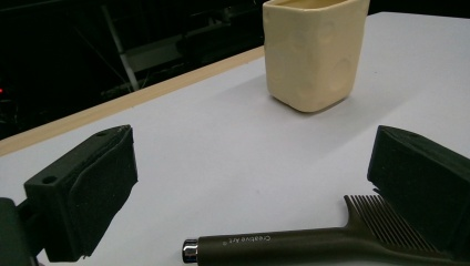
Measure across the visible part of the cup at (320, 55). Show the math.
Physical size: about 9.6 cm
Endpoints: (265, 55), (358, 55)
Size in the image = 358 - 265 = 93 px
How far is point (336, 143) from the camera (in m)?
0.23
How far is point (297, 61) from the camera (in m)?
0.23
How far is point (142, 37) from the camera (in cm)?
166.6
